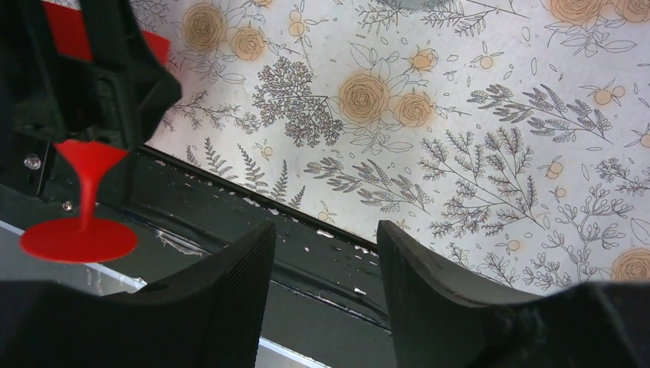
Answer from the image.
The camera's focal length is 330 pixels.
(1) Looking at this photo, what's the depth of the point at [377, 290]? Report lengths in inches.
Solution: 11.5 inches.
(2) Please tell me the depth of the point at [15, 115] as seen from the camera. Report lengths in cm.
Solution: 17.0 centimetres.
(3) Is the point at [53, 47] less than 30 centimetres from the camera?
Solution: Yes.
